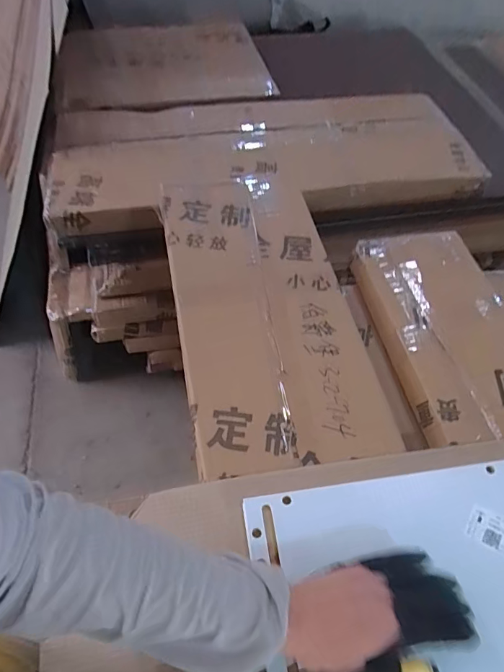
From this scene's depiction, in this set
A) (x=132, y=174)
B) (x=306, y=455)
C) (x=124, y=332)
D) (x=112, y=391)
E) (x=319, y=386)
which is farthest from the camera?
(x=112, y=391)

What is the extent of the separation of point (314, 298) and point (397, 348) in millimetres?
145

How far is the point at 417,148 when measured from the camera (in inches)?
52.22

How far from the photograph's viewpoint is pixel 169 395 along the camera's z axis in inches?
56.42

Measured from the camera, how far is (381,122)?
1.39 metres

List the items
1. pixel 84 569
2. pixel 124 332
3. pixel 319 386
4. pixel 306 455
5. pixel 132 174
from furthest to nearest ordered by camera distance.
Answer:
1. pixel 124 332
2. pixel 132 174
3. pixel 319 386
4. pixel 306 455
5. pixel 84 569

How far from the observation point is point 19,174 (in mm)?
1896

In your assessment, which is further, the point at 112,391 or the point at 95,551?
the point at 112,391

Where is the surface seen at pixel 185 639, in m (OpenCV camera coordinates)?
(-0.052, 0.235, 0.287)

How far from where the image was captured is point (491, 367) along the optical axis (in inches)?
22.42

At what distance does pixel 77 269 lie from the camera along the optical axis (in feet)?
4.51

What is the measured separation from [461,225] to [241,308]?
3.294ft

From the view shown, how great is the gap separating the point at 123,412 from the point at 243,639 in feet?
4.10

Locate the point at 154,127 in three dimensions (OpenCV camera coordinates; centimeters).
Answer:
(-25.6, -53.1, 127.7)

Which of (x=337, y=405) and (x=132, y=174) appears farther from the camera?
(x=132, y=174)

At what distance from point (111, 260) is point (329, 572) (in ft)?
3.23

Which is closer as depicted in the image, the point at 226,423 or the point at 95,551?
the point at 95,551

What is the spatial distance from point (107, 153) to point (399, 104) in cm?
86.8

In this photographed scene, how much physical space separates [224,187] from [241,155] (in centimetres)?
41.3

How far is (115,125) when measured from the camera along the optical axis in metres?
1.26

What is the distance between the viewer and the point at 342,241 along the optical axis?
1279 millimetres

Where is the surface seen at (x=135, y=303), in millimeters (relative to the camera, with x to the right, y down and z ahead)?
(-324, -73, 1232)

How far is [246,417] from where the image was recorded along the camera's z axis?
0.53m
